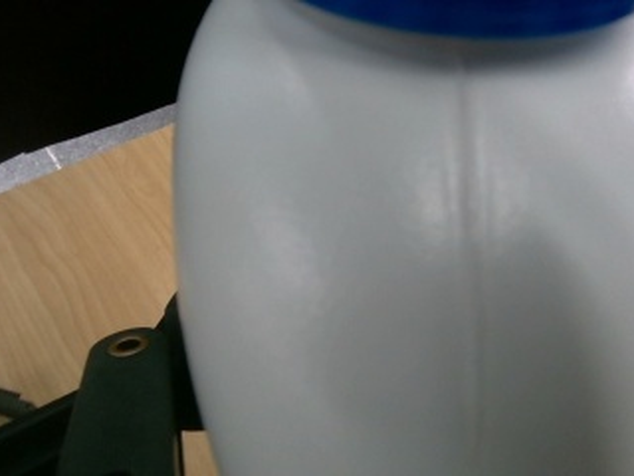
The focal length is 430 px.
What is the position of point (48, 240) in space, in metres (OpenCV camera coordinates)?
(-0.275, 0.003, 0.448)

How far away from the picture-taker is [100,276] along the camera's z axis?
1.382 ft

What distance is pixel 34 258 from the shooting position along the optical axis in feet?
1.425

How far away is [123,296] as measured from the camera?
0.406 metres

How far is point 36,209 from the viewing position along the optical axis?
0.475 metres

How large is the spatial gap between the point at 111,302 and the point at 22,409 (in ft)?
0.359

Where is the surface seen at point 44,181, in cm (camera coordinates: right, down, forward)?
(-31.3, -6.5, 50.3)

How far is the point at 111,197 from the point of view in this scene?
485mm

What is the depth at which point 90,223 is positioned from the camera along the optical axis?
463 mm

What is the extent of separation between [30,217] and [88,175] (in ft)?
0.248

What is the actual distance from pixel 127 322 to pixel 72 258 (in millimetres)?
102

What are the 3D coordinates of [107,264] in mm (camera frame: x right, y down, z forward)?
(-205, 26, 429)

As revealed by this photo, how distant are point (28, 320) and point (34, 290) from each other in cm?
3.2

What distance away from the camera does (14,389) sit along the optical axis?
35.5 centimetres

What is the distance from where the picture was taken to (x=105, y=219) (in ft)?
1.530

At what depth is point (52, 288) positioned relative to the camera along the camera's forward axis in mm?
414

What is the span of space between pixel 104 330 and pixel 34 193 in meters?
0.212

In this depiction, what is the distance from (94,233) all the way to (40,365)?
0.470 feet
